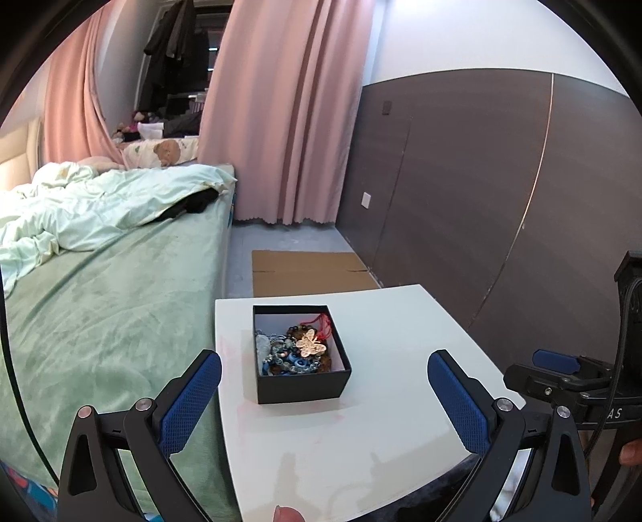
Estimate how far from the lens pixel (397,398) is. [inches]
It's about 11.5 inches away.
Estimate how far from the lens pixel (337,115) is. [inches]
It's about 55.3 inches away.
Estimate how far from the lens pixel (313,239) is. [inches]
It's about 67.5 inches away.
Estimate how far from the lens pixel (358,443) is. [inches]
It's about 9.2 inches away.
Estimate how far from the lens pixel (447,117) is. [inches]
It's about 30.3 inches away.
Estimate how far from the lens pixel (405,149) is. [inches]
It's about 42.0 inches away.
